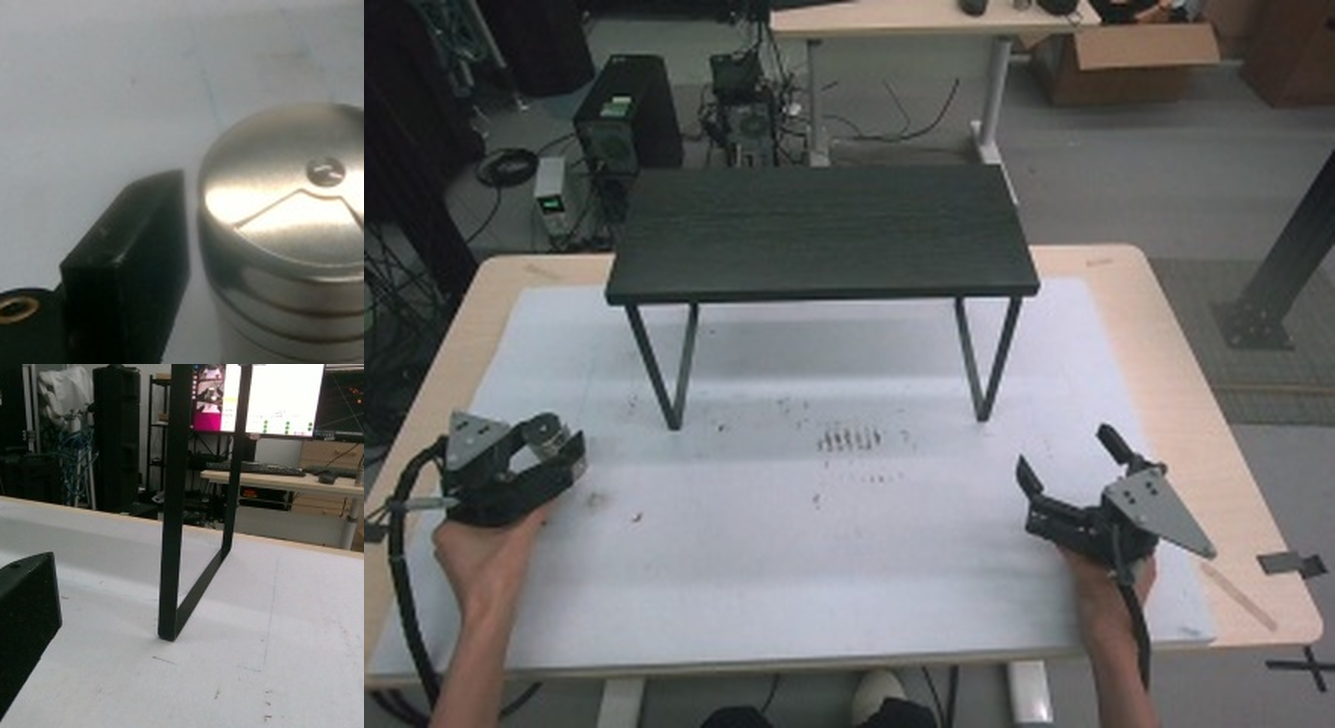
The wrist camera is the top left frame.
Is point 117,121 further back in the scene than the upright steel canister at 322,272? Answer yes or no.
Yes
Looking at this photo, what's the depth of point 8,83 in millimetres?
Depth: 259 millimetres.
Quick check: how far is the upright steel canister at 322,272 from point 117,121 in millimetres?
My estimate is 173 millimetres.
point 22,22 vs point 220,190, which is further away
Point 22,22 is further.
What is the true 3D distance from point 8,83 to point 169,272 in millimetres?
roughly 194 millimetres
